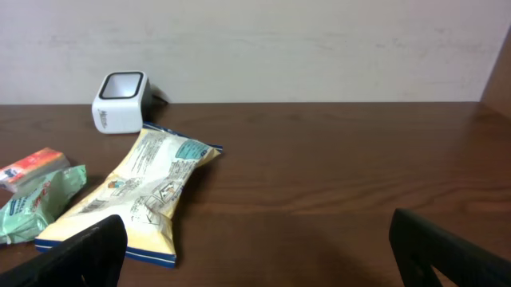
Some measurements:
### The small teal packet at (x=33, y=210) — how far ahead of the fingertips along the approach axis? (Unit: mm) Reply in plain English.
In the gripper's forward direction, the gap from the tips to the small teal packet at (x=33, y=210) measures 146mm.

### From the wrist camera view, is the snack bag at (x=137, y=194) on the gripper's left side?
yep

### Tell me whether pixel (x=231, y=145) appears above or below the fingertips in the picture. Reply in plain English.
Pixel (x=231, y=145) appears above the fingertips in the picture.

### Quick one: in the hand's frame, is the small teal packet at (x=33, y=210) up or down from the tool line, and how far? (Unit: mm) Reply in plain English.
The gripper's vertical error to the small teal packet at (x=33, y=210), expressed in its own frame, is 108mm down.

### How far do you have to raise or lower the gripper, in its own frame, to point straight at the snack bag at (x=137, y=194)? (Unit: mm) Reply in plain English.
In the gripper frame, the vertical correction needed to align with the snack bag at (x=137, y=194) is 101mm down.

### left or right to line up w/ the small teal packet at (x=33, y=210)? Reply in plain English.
To grasp the small teal packet at (x=33, y=210), the jaws have to slide left.

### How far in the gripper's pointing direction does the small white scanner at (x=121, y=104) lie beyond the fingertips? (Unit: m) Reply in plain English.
The forward distance from the fingertips along the gripper's axis to the small white scanner at (x=121, y=104) is 0.372m.

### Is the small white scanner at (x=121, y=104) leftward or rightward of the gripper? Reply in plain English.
To bring the tool in line with the small white scanner at (x=121, y=104), nudge it left.

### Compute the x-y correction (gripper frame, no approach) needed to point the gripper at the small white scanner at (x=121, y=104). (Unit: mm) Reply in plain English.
The sideways and vertical offset from the gripper's axis to the small white scanner at (x=121, y=104) is 237mm left and 58mm down.

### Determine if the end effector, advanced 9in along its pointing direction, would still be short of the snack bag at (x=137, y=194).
nope

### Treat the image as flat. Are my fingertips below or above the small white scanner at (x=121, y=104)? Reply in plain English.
The fingertips appear below the small white scanner at (x=121, y=104) in the image.

